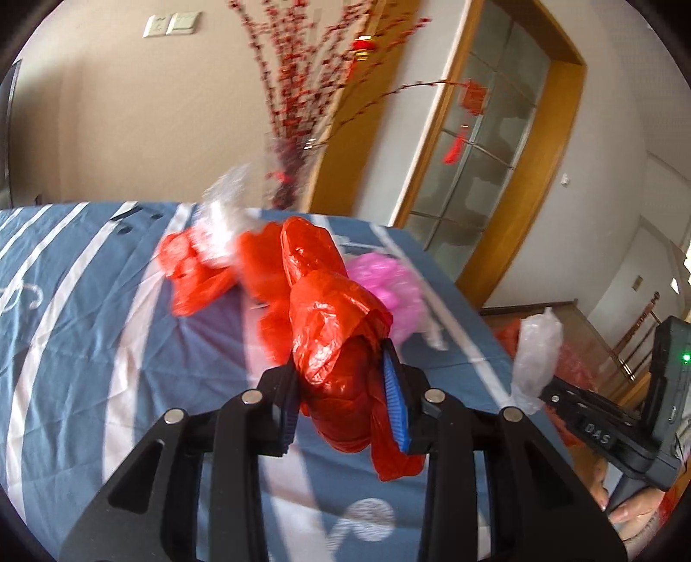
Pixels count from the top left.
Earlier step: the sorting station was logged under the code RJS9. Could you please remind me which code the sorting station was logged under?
The sorting station was logged under the code RJS9.
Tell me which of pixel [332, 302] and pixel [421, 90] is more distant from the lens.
Pixel [421, 90]
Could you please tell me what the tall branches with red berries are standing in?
The branches are standing in a vase.
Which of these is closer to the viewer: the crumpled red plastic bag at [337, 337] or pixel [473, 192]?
The crumpled red plastic bag at [337, 337]
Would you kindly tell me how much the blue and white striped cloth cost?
I can't tell what the cloth cost from a photo.
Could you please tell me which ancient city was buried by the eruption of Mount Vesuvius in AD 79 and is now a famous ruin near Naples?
That city was Pompeii.
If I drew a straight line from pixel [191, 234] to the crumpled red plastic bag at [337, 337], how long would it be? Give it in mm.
236 millimeters
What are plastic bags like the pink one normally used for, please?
Carrying or holding things
